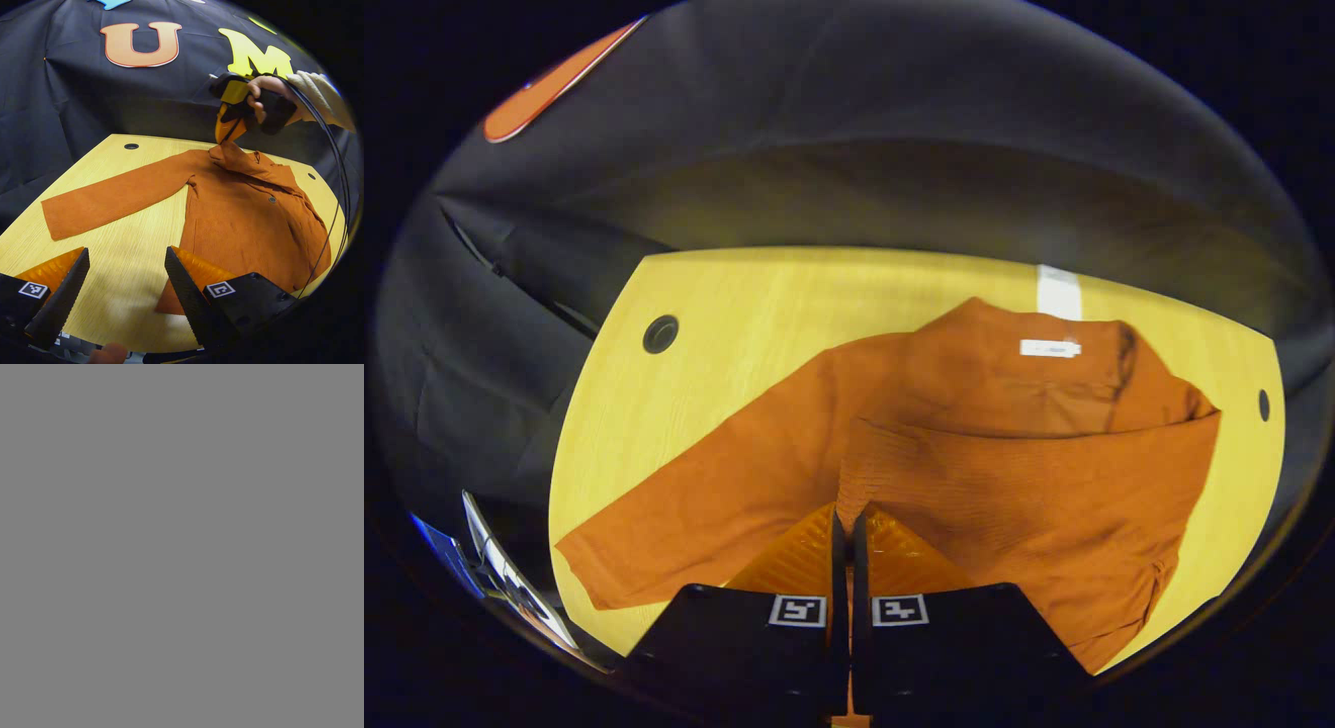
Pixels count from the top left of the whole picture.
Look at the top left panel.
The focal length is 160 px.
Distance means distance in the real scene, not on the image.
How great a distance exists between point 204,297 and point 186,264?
0.148ft

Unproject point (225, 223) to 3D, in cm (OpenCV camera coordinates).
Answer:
(8.8, 8.6, 29.5)

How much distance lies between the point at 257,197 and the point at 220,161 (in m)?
0.185

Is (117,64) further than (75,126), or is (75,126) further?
(75,126)

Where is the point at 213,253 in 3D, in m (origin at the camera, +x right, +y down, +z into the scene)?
(0.057, 0.124, 0.231)

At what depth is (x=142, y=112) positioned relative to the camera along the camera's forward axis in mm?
561

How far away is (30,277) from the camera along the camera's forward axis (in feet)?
0.165

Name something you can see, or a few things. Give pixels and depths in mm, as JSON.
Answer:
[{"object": "rust-orange jacket", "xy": [247, 222], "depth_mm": 303}, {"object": "pale wood-grain bench", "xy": [121, 253], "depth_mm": 210}]

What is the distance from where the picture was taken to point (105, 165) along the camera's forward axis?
0.420 meters

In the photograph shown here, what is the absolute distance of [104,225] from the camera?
24.9 cm

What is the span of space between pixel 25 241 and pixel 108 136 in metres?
0.593

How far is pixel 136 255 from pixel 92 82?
2.182ft

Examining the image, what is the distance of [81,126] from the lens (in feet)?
1.879

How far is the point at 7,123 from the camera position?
293 millimetres

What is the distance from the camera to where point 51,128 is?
0.481 m

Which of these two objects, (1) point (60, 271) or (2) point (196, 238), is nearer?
(1) point (60, 271)

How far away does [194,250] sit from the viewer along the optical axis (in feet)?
0.765

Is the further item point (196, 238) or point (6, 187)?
point (6, 187)
